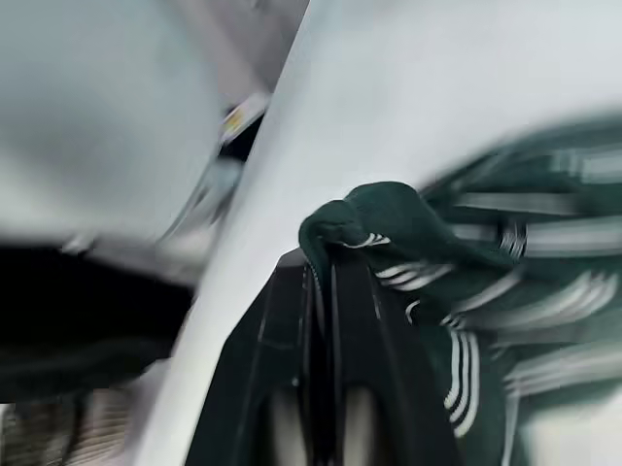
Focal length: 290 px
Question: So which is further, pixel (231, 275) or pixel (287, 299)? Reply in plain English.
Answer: That would be pixel (231, 275).

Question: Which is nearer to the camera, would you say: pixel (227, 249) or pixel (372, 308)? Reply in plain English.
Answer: That's pixel (372, 308).

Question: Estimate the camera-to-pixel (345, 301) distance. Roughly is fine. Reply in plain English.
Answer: Estimated at 63 mm.

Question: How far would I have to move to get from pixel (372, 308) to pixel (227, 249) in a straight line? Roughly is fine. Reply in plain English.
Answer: Just about 207 mm.

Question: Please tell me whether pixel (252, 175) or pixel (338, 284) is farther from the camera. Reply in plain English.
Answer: Pixel (252, 175) is deeper.

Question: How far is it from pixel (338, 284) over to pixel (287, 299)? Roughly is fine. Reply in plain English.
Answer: 12 mm

